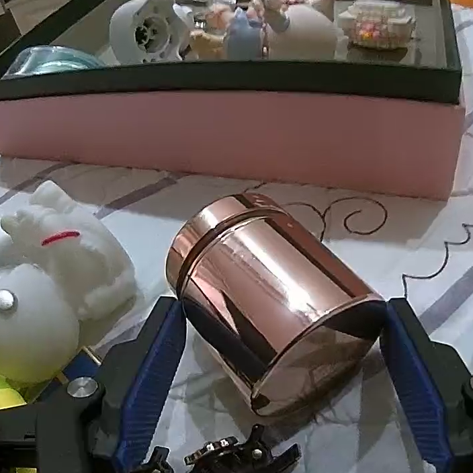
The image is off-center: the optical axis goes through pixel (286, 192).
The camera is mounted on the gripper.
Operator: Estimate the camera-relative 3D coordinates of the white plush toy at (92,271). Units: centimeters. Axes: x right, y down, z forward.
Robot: (-6.3, 2.3, 12.8)
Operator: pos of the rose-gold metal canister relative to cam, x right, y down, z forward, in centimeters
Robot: (0.0, 2.4, 9.3)
